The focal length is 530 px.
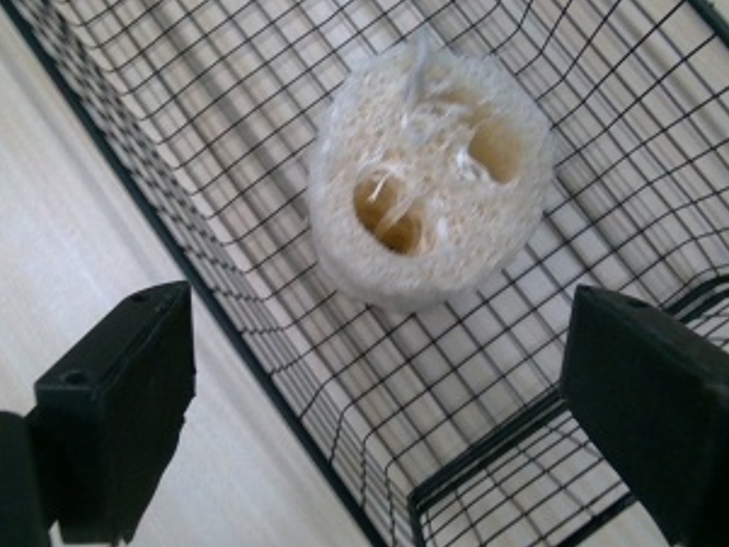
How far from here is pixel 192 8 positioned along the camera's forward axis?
8.58 inches

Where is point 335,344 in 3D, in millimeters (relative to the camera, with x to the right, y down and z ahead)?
(-12, 28, 207)

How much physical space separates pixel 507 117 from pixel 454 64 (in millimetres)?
18

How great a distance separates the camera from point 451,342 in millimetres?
206

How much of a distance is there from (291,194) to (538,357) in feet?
0.378

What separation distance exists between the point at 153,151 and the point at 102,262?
50mm

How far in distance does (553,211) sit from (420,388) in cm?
8.5

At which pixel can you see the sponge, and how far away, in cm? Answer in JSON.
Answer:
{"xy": [432, 168], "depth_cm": 13.1}

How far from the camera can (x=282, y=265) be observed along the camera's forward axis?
0.687ft

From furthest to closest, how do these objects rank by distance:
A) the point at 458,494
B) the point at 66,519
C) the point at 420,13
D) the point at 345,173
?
the point at 420,13, the point at 458,494, the point at 345,173, the point at 66,519

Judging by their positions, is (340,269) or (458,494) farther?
(458,494)

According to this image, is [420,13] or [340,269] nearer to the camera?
[340,269]

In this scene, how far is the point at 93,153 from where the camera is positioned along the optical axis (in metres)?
0.213

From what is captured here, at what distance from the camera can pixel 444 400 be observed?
0.673 ft

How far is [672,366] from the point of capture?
0.073 m

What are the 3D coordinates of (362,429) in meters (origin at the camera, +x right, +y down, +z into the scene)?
(-0.001, 0.061, 0.205)

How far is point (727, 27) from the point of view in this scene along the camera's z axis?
141 millimetres

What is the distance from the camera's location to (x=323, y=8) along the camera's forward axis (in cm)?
21.8
